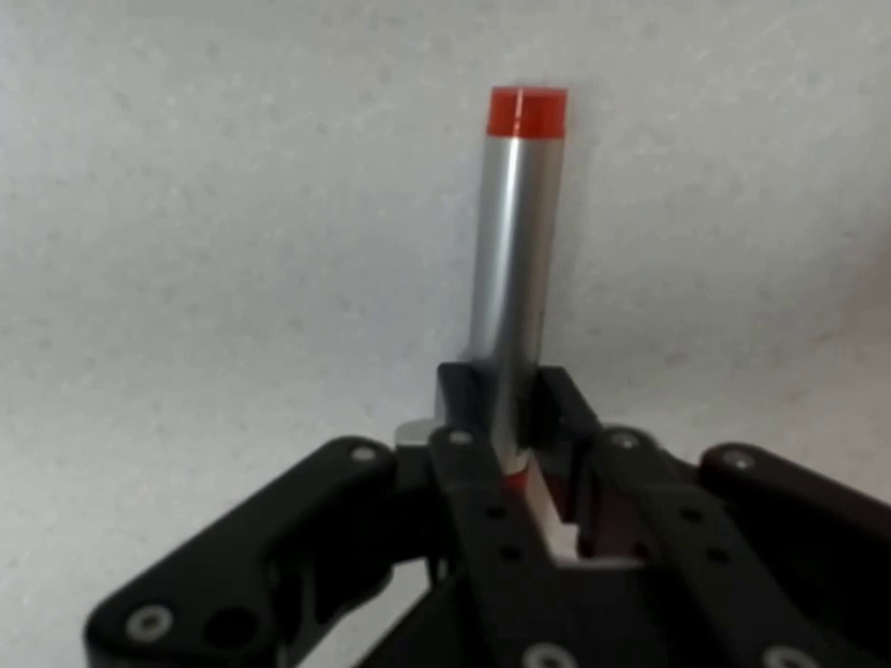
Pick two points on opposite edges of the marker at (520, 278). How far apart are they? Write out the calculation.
True span ≈ 1.7 cm
Edges: (475, 274), (547, 281)
Apparent span = √((547 − 475)² + (281 − 274)²) = 72 px
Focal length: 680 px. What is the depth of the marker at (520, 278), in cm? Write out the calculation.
Distance = focal length × true span / apparent span = 680 × 1.7 / 72 = 16.1 cm
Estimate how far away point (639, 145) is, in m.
0.154
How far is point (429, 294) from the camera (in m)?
0.168
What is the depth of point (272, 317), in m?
0.170
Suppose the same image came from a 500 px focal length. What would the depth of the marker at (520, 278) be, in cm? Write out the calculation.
Distance = focal length × true span / apparent span = 500 × 1.7 / 72 = 11.8 cm
